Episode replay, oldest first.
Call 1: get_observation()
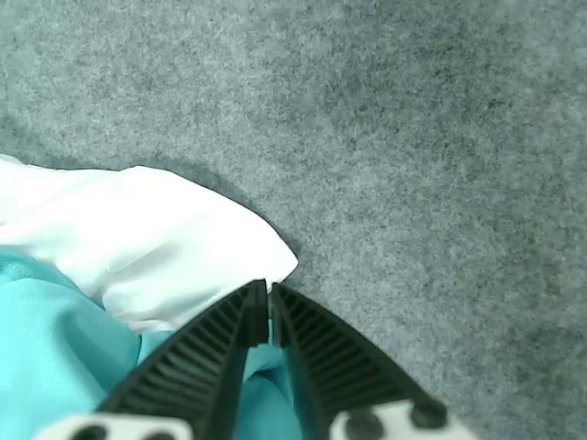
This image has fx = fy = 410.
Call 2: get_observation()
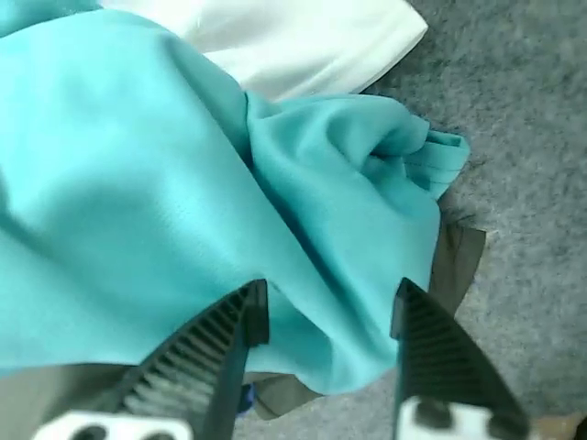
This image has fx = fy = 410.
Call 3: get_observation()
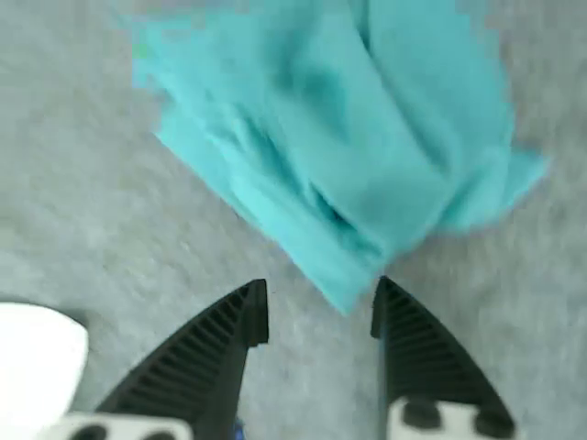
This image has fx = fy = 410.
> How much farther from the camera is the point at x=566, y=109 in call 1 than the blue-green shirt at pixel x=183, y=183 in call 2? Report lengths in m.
0.082
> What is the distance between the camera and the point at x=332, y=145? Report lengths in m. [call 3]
0.233
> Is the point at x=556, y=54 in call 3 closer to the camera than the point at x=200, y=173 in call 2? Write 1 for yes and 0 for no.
0
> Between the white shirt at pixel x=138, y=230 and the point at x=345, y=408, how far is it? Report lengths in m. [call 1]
0.166
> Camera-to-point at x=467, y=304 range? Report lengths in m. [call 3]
0.244
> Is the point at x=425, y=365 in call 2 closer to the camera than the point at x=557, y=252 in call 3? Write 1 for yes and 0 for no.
1
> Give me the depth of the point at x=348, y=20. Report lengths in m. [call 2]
0.181
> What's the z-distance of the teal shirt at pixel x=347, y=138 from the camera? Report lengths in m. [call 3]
0.234
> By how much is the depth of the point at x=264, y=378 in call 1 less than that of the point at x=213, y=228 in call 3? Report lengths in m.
0.051
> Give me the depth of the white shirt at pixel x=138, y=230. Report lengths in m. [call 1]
0.216
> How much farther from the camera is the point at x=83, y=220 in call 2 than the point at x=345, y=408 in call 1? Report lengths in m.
0.038
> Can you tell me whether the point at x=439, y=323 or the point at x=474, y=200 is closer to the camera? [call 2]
point at x=439, y=323
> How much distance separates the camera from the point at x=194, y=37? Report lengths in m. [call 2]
0.181
